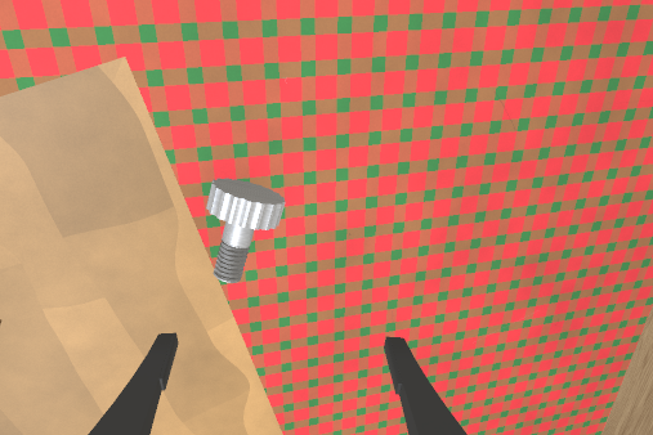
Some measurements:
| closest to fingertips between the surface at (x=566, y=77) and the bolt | The bolt. |
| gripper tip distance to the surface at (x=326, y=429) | 0.224 meters. |
